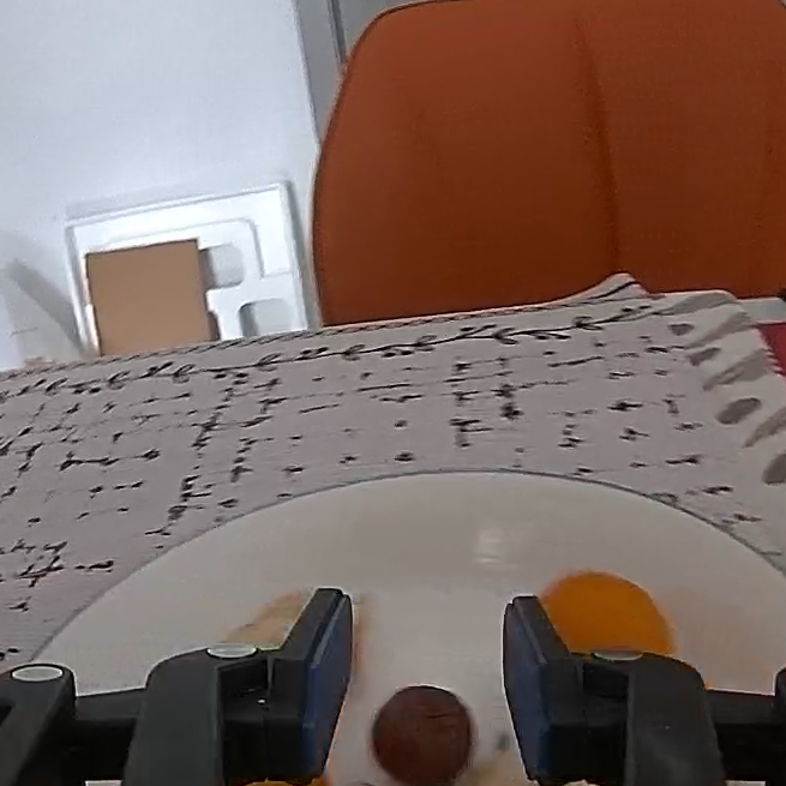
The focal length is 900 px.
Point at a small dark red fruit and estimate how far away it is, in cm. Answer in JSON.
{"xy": [421, 732], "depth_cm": 20.1}
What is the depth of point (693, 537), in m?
0.227
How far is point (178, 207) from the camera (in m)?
1.640
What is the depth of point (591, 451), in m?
0.334
